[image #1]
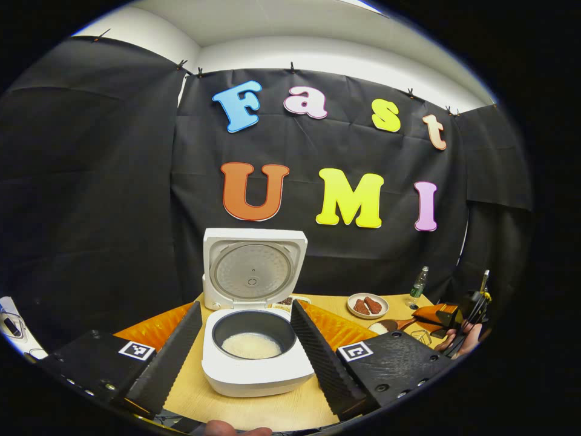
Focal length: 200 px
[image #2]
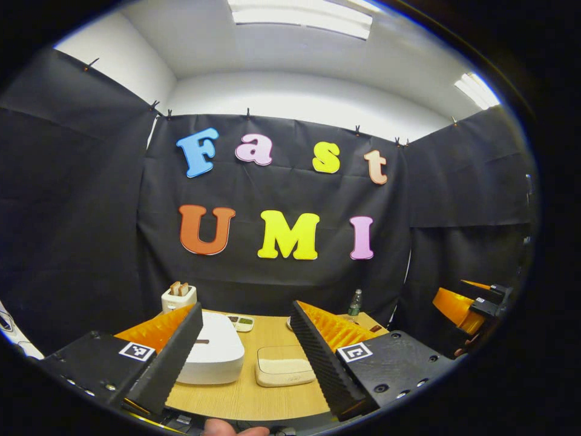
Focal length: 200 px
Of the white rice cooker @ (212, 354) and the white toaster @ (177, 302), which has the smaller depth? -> The white rice cooker.
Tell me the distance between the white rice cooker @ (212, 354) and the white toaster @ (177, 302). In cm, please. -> About 38.4 centimetres.
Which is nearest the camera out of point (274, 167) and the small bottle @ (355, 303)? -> The small bottle @ (355, 303).
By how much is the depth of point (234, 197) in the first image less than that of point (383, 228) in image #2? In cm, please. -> 24.5 centimetres.
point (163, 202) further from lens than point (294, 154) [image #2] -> No.
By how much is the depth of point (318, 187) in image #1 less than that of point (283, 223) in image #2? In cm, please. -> 18.4 centimetres.
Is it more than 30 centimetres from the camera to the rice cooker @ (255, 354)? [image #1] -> Yes.
